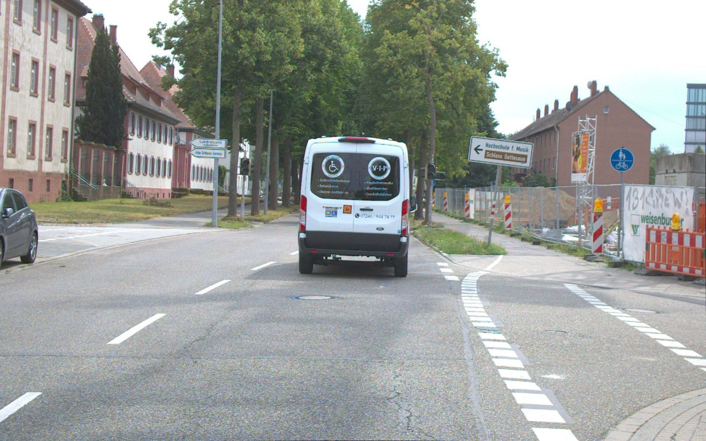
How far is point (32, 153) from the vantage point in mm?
64869

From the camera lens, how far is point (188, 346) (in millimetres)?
12188

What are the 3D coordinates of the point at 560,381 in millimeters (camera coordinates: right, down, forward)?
(1759, 1374, 10541)

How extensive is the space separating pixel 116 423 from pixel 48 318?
21.7ft

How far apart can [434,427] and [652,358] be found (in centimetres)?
496

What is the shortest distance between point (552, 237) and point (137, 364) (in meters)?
34.3

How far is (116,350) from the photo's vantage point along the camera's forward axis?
11920 millimetres

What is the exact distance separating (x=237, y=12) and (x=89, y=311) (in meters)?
36.5

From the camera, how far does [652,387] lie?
10425 mm

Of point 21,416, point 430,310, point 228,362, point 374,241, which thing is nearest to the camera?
point 21,416

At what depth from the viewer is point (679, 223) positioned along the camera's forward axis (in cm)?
2780

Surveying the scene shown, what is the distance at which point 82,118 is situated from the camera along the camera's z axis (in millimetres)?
75482

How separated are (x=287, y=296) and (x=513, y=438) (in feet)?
33.8

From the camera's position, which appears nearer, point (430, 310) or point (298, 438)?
point (298, 438)

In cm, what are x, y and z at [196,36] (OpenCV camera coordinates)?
(-660, -764, 5383)

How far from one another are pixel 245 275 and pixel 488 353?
420 inches

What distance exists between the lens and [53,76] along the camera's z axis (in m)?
68.3

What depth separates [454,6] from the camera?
198 feet

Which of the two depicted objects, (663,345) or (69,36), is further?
(69,36)

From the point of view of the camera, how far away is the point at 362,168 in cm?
2172

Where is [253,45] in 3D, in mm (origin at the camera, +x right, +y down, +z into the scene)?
(-3855, -6749, 50030)

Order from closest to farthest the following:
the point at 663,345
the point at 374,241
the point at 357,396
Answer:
the point at 357,396
the point at 663,345
the point at 374,241
